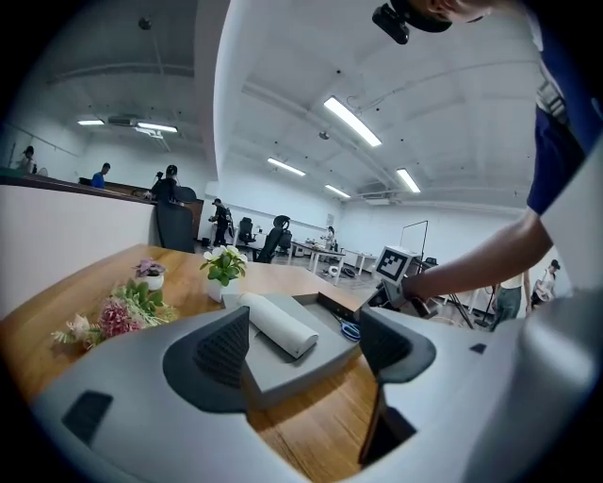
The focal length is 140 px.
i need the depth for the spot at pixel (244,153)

Looks like 4.235 m.

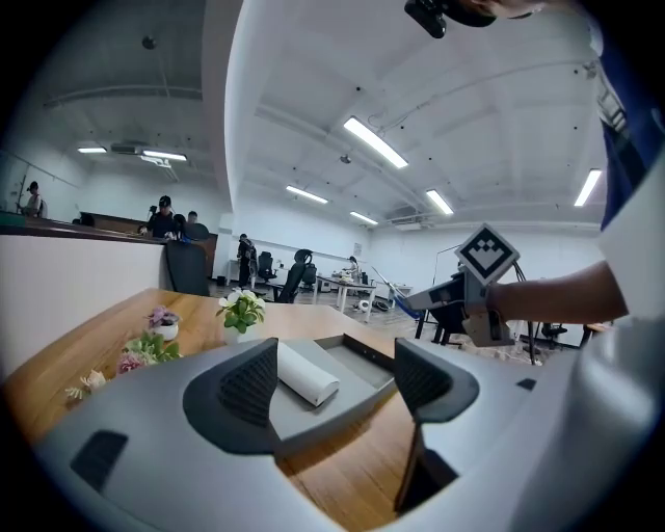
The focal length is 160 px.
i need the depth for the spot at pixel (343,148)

Looks like 2.788 m.

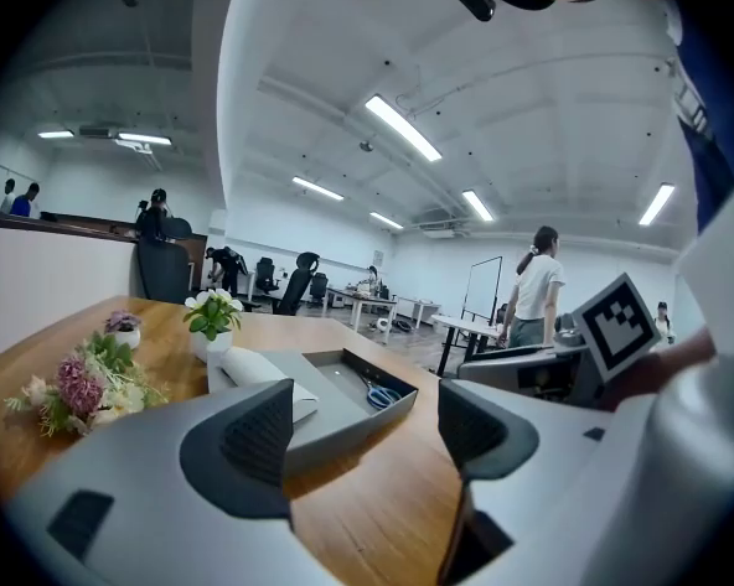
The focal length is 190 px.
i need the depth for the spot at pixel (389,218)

Looks like 5.416 m.

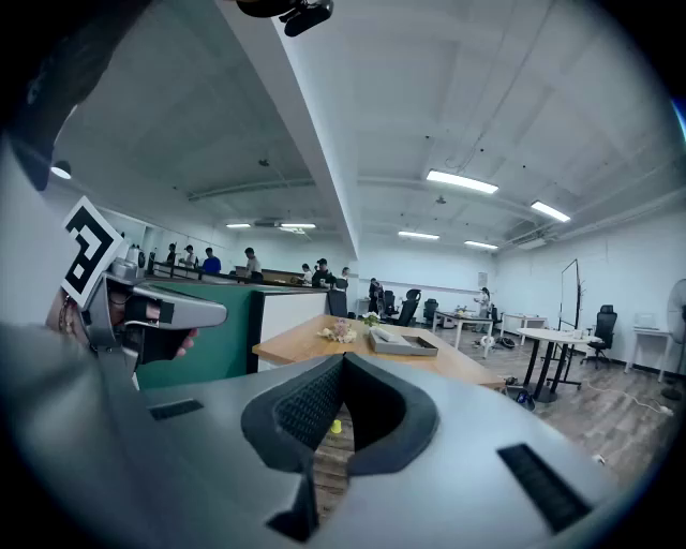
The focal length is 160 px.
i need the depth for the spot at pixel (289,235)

Looks like 6.096 m.

